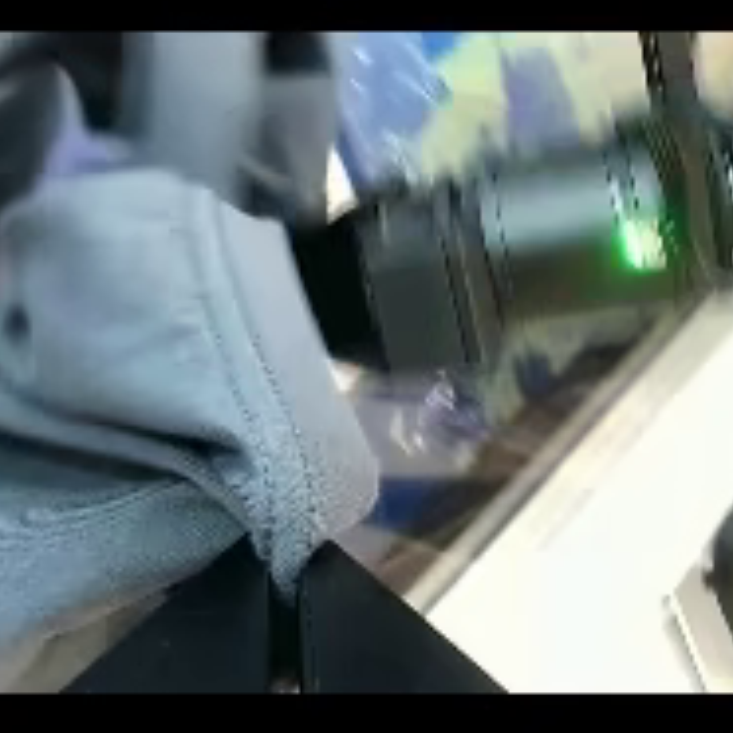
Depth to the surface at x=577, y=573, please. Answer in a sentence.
That's 55 cm.
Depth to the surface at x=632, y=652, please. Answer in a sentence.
That's 59 cm.
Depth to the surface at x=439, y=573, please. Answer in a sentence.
That's 49 cm.
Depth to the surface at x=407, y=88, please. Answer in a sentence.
That's 49 cm.
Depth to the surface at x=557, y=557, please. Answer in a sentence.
That's 54 cm.
